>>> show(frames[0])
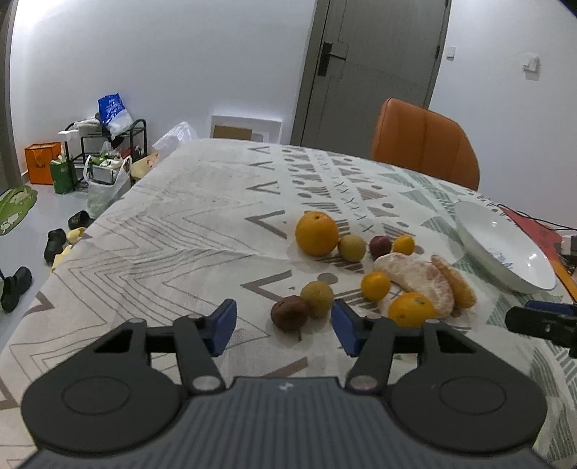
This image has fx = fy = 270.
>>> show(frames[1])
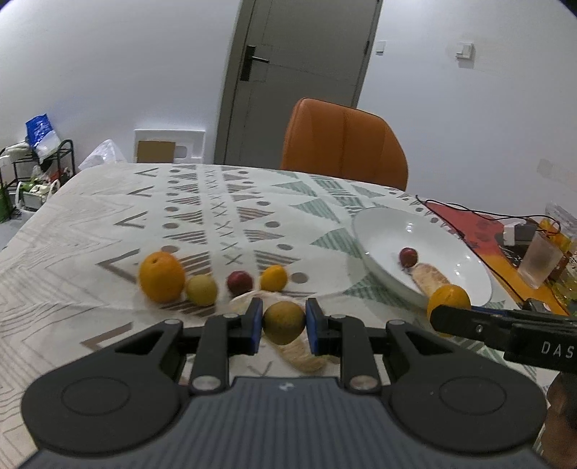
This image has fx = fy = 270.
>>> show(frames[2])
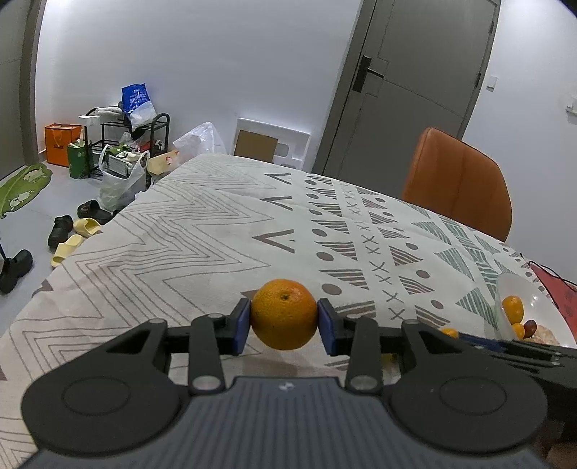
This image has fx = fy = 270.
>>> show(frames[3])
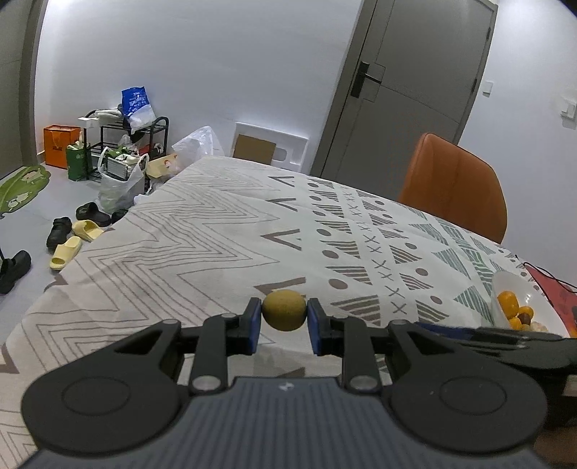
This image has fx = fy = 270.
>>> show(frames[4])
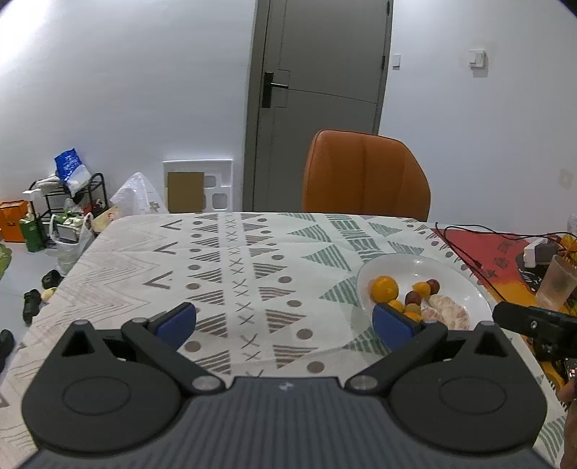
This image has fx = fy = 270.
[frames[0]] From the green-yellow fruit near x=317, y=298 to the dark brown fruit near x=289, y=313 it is 2.6 cm.
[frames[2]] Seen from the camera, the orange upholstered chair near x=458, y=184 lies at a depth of 69.4 cm.
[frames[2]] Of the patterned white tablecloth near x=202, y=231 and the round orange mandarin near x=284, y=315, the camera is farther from the patterned white tablecloth.
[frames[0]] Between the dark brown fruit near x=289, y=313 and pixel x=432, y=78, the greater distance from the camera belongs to pixel x=432, y=78.
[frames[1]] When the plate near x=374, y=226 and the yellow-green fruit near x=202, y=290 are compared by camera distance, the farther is the plate.
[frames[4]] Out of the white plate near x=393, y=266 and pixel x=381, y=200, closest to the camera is the white plate near x=393, y=266.
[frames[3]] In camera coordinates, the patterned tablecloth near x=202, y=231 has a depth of 26.4 cm.
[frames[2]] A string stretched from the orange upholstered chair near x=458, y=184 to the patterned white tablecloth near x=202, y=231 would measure 77.3 cm.
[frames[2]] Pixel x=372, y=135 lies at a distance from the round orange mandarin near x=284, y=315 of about 163.0 cm.
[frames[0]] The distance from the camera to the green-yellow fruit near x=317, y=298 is 18.7 cm.
